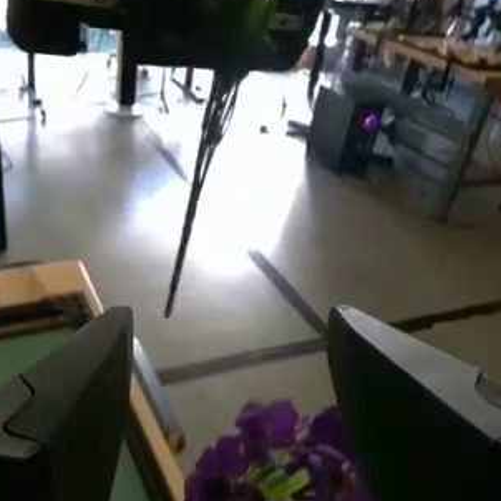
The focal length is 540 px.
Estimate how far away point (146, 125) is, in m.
3.89
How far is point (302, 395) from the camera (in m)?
1.84
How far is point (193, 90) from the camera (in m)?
4.52
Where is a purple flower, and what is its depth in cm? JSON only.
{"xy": [267, 422], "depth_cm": 22.1}
